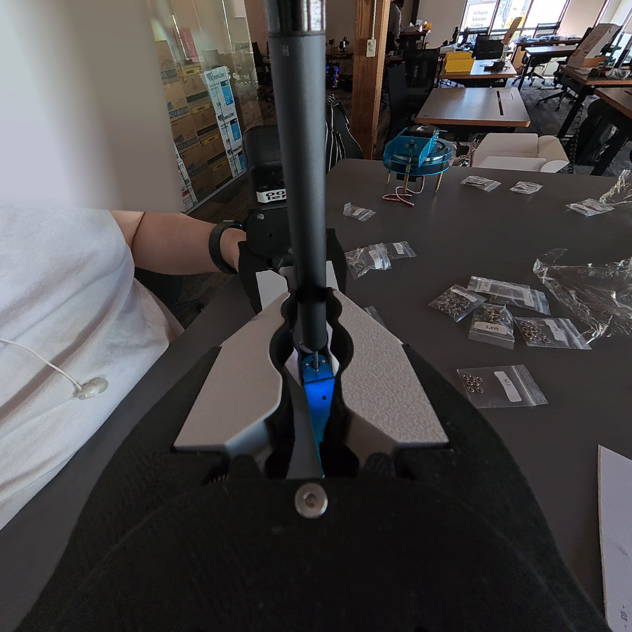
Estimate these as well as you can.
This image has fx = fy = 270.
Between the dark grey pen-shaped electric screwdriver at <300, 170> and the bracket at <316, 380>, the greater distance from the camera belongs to the bracket.
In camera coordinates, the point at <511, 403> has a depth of 0.236 m.
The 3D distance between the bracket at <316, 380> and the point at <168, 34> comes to 3.396 m.
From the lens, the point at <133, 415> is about 0.248 m away.
